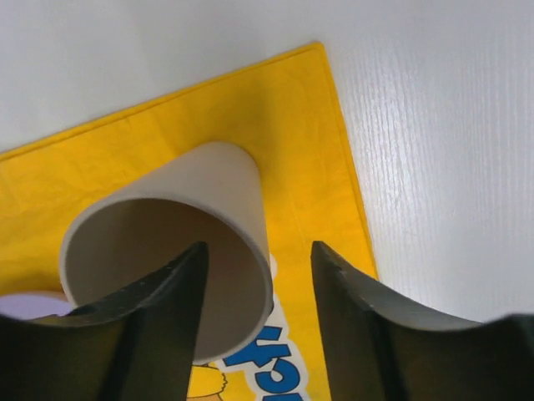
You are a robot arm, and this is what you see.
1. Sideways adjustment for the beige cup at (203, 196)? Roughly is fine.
Left 2 centimetres.
